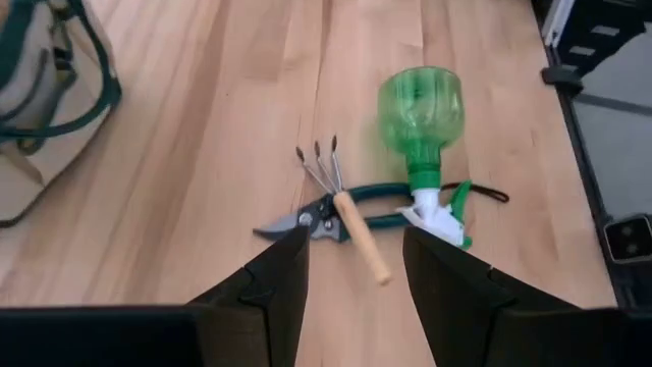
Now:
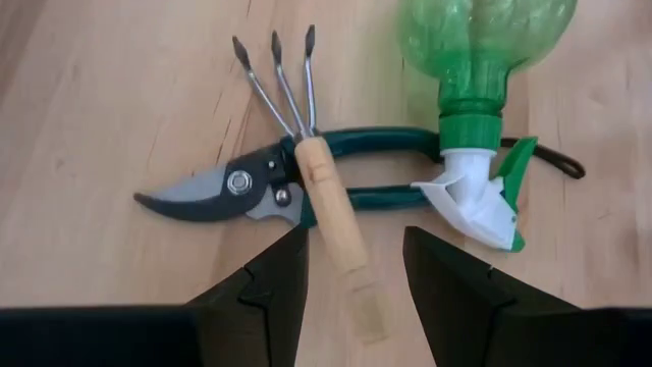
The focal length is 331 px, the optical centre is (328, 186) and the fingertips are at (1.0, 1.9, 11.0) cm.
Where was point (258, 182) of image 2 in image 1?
[315, 218]
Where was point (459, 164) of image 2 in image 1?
[420, 198]
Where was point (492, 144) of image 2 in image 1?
[437, 185]
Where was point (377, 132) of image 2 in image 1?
[377, 186]
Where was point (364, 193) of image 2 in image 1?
[373, 219]
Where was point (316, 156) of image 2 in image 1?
[345, 201]
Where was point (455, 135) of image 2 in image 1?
[416, 182]
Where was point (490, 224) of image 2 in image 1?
[445, 231]
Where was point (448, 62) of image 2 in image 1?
[409, 145]
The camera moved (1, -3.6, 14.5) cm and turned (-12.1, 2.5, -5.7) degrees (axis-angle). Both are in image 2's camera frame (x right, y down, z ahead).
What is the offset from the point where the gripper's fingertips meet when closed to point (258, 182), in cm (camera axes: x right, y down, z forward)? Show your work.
Match in image 1: (315, 218)
Lens distortion: small
Without the rotation = (315, 218) rotated by (12.1, -2.5, 5.7) degrees = (301, 146)
Shift in x = 301 − 258 = 43 px
Pixels from centre = 301 − 328 = -27 px
Depth = (focal length × move right − pixels from centre × move ahead) ÷ shift = (331 × 1 − (-27) × 14.5) ÷ 43 = (331 − (-391.5)) ÷ 43 = 722.5 ÷ 43 = 16.8 cm
Right of the camera = (x − centre x) × depth ÷ focal length = (258 − 328) × 16.8 ÷ 331 = -3.6 cm
Down from the camera = (y − centre y) × depth ÷ focal length = (182 − 186) × 16.8 ÷ 331 = -0.2 cm
Offset = (right, down, depth) − fingertips = (-3.6, -0.2, 16.8) − (1.0, 1.9, 11.0) = (-4.6, -2.1, 5.8) cm
Would the fingertips close on that exact spot? no
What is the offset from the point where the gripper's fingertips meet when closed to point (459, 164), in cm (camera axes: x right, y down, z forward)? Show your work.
Match in image 1: (420, 198)
Lens distortion: small
Without the rotation = (420, 198) rotated by (12.1, -2.5, 5.7) degrees = (407, 136)
Shift in x = 407 − 459 = -52 px
Pixels from centre = 407 − 328 = 79 px
Depth = (focal length × move right − pixels from centre × move ahead) ÷ shift = (331 × 1 − 79 × 14.5) ÷ (-52) = (331 − 1145.5) ÷ (-52) = -814.5 ÷ (-52) = 15.7 cm
Right of the camera = (x − centre x) × depth ÷ focal length = (459 − 328) × 15.7 ÷ 331 = 6.2 cm
Down from the camera = (y − centre y) × depth ÷ focal length = (164 − 186) × 15.7 ÷ 331 = -1.0 cm
Offset = (right, down, depth) − fingertips = (6.2, -1.0, 15.7) − (1.0, 1.9, 11.0) = (5.2, -2.9, 4.7) cm
Would the fingertips close on that exact spot? no
